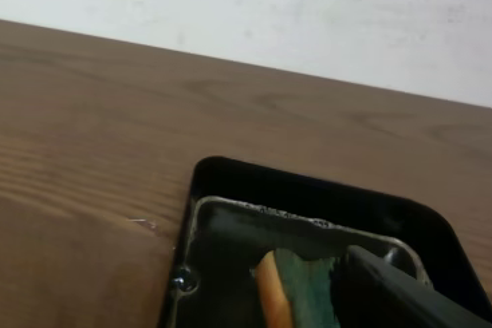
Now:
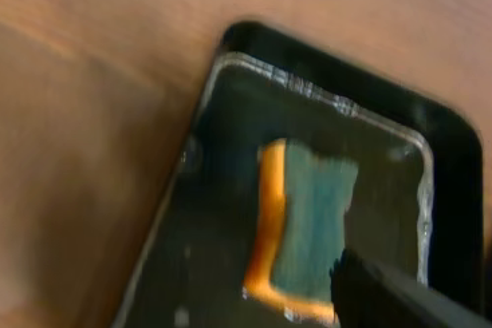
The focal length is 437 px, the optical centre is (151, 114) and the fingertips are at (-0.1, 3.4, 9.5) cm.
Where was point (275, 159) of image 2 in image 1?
[267, 269]
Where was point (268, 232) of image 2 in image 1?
out of view
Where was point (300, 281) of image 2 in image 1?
out of view
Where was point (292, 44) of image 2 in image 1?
[255, 172]
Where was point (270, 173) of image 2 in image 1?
[266, 282]
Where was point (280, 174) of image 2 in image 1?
[276, 280]
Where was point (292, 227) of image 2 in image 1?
[301, 324]
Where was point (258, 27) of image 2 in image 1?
[219, 159]
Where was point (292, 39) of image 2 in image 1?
[252, 165]
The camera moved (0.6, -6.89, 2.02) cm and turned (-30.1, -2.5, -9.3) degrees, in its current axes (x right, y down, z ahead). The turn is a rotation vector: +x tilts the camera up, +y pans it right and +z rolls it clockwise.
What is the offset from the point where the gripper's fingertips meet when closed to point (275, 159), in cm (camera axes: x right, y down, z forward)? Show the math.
Same point in image 1: (267, 269)
Lens distortion: small
Corrected for the turn = (267, 269) rotated by (30.1, 2.5, 9.3) degrees = (274, 51)
Disparity in y = 51 - 159 = -108 px
Pixels from centre = 51 - 114 = -63 px
Depth = (focal length * move down - pixels from centre * move ahead) / disparity = (437 * (-6.89) - (-63) * 2.02) / (-108) = (-3010.93 - (-127.26)) / (-108) = -2883.67 / (-108) = 26.7 cm
Right of the camera = (x - centre x) * depth / focal length = (275 - 151) * 26.7 / 437 = 7.6 cm
Down from the camera = (y - centre y) * depth / focal length = (159 - 114) * 26.7 / 437 = 2.7 cm
From the fingertips = (right, down, depth) - fingertips = (7.6, 2.7, 26.7) - (-0.1, 3.4, 9.5) = (7.7, -0.7, 17.2) cm
If I closed now, would that point be between the fingertips? no
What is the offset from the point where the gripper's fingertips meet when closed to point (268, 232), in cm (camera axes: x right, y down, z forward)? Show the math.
Same point in image 1: out of view, so can't triangulate
Depth: about 25.1 cm
Right of the camera = (x - centre x) * depth / focal length = (268 - 151) * 25.1 / 437 = 6.7 cm
Down from the camera = (y - centre y) * depth / focal length = (232 - 114) * 25.1 / 437 = 6.8 cm
From the fingertips = (right, down, depth) - fingertips = (6.7, 6.8, 25.1) - (-0.1, 3.4, 9.5) = (6.8, 3.4, 15.6) cm
If I closed now, would that point be between the fingertips? no
